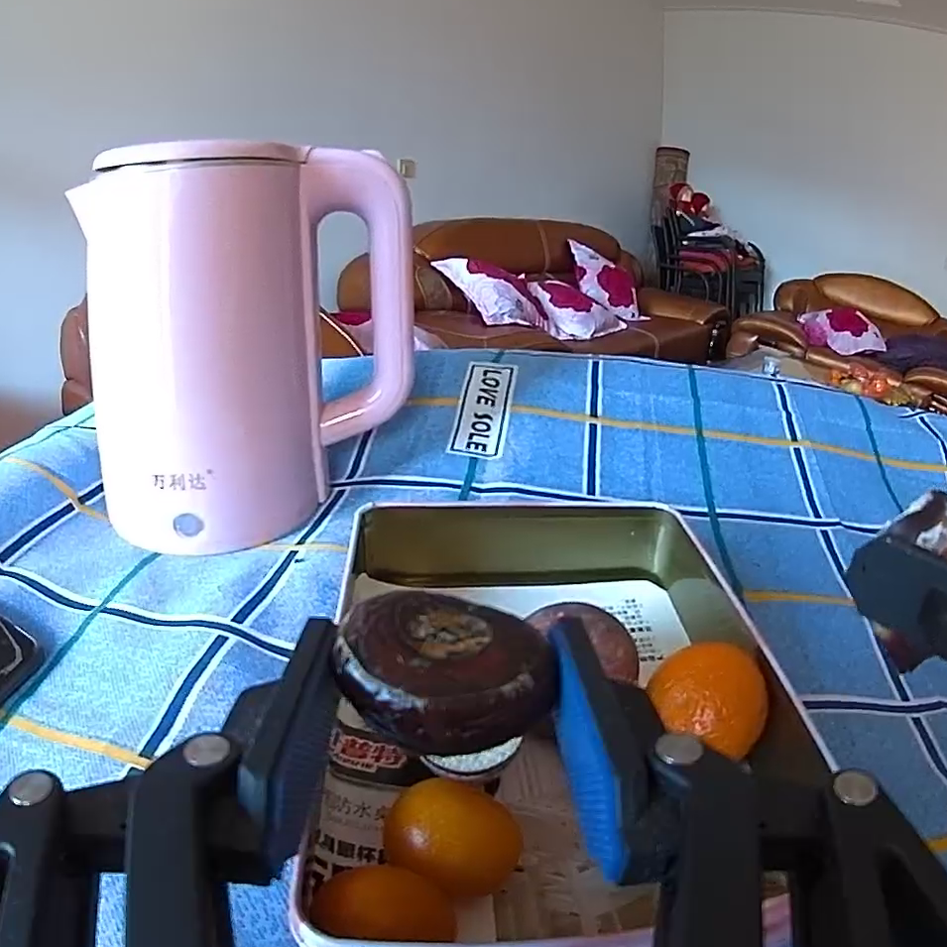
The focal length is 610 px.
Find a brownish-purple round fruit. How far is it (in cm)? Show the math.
Position in the image: (440, 672)
Edge pixels: (335, 654), (555, 700)
Span in the image = sqrt((555 - 335)^2 + (700 - 654)^2) = 225 px
Actual span: about 4.0 cm
Distance from the camera = focal length * actual span / span in the image = 610 * 4.0 / 225 = 10.8 cm
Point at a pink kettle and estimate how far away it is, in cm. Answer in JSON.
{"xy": [214, 426], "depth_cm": 29.1}
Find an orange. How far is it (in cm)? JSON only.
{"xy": [446, 829], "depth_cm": 13.8}
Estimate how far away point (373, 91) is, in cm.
227.2
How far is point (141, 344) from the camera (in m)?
0.27
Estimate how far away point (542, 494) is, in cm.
36.3
